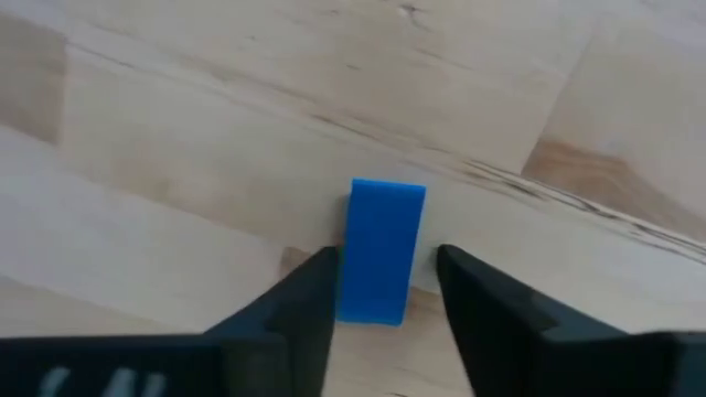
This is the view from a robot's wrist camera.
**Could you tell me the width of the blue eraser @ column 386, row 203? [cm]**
The span of the blue eraser @ column 386, row 203 from edge to edge is 1.8 centimetres.

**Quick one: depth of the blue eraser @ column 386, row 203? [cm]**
The z-distance from the camera to the blue eraser @ column 386, row 203 is 9.1 centimetres.

